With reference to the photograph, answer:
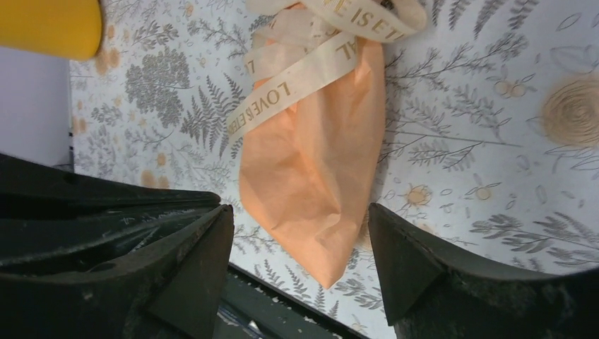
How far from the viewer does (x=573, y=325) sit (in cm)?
4.0

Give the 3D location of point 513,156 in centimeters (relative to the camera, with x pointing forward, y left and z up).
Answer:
(21.4, -14.9, 1.2)

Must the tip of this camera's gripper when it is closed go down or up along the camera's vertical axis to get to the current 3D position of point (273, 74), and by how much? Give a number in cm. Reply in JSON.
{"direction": "up", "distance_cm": 9.1}

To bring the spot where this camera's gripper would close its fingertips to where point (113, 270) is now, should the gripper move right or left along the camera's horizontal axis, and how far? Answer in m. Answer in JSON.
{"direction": "left", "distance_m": 0.043}

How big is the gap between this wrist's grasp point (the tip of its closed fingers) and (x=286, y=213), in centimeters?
10.7

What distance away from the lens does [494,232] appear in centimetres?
22.7

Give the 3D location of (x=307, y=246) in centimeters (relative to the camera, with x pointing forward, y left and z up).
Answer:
(24.0, -0.4, -5.7)

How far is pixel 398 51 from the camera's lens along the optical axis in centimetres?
24.7

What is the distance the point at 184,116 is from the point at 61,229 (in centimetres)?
27.2

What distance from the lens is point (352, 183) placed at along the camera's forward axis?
217mm

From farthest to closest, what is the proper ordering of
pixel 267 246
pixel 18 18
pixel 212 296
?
pixel 18 18 → pixel 267 246 → pixel 212 296

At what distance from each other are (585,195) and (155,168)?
479mm

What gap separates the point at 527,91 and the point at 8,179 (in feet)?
1.005

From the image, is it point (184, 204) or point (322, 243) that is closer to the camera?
point (184, 204)

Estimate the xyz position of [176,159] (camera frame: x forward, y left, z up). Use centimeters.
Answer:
(42.4, 17.6, 1.8)

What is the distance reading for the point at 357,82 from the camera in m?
0.221

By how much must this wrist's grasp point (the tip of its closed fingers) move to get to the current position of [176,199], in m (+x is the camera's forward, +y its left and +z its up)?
(0.033, 0.074, 0.002)

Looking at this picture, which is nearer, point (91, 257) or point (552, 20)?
point (91, 257)

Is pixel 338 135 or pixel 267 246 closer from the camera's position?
pixel 338 135

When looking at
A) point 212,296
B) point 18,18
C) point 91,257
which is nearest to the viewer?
point 212,296

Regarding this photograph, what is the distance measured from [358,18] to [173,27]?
299mm

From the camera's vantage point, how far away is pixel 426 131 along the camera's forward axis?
0.243 m

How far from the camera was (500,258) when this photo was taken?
227mm

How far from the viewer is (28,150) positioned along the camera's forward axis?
62.8 centimetres

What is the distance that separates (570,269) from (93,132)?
0.668 metres

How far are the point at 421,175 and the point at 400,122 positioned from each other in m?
0.047

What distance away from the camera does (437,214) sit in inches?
9.75
